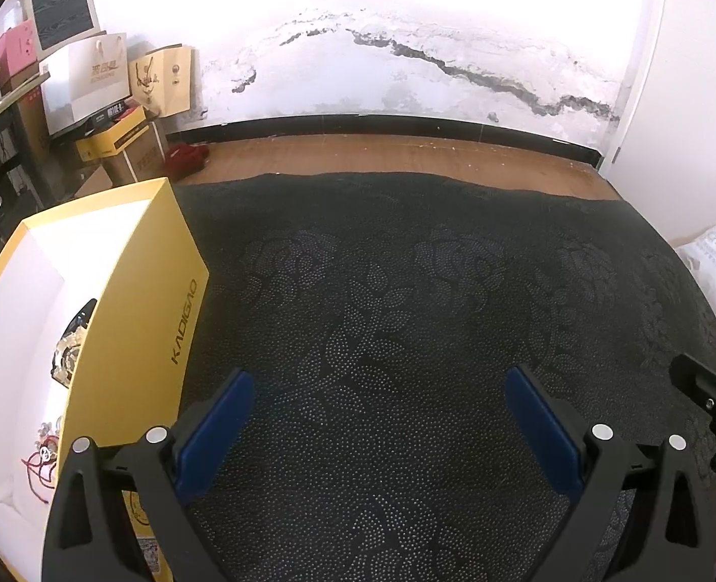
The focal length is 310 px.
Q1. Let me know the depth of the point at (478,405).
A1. Roughly 19.7 cm.

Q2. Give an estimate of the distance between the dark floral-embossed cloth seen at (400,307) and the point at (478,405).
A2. About 9.9 cm.

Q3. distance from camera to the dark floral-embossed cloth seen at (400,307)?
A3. I'd estimate 24.8 cm.

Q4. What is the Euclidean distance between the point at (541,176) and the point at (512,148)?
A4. My estimate is 27.0 cm.

